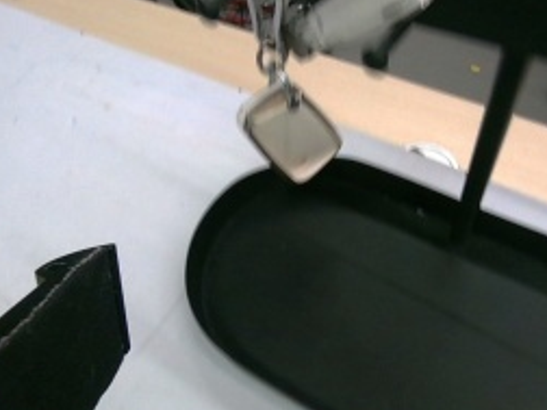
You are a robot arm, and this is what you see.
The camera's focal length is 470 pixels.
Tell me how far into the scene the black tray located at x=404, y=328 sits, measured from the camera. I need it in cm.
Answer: 28.8
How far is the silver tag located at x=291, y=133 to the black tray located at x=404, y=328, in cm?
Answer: 13.5
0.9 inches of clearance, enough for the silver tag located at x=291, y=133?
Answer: no
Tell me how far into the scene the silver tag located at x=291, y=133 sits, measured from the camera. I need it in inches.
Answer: 10.0
